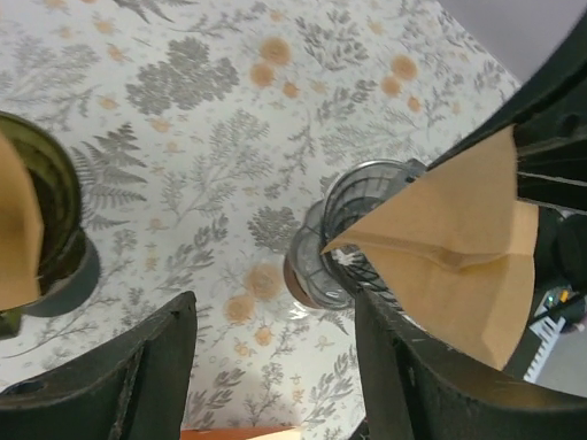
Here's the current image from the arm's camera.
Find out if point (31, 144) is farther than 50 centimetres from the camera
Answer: no
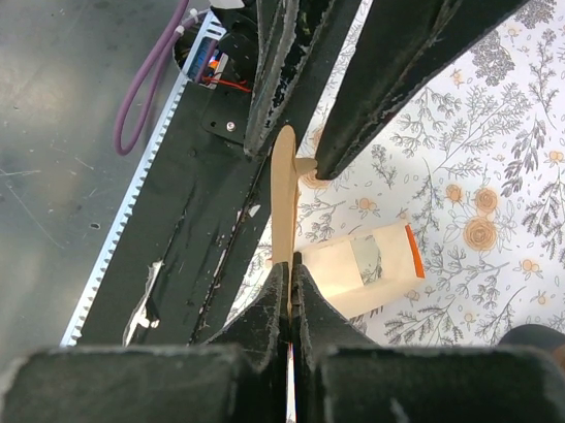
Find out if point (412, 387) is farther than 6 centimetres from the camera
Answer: no
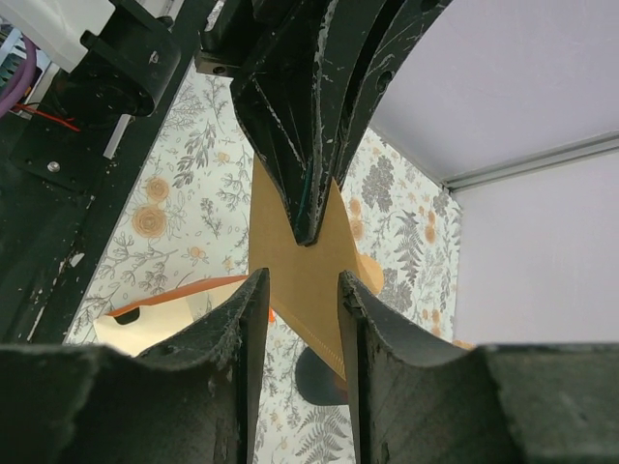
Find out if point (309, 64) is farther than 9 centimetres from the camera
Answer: yes
